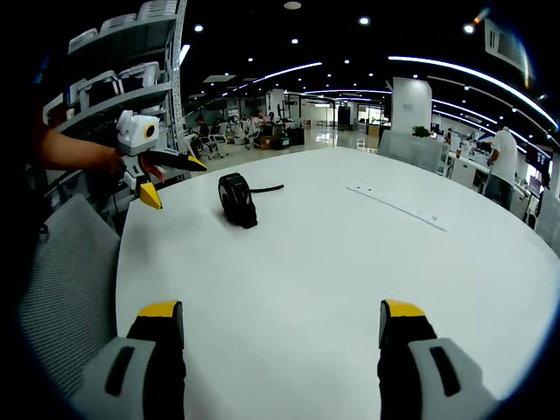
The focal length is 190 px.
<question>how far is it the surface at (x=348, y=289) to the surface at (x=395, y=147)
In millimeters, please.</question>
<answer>1179 millimeters.</answer>
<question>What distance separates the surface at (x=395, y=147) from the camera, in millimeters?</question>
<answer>1011 millimeters.</answer>
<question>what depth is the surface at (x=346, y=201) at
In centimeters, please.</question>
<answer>41.9 centimeters.</answer>
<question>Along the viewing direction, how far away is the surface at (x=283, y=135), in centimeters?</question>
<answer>479.3 centimeters.</answer>
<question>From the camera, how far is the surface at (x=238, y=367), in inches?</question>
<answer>5.2 inches.</answer>
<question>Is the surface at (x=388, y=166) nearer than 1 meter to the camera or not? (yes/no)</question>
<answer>Yes.</answer>
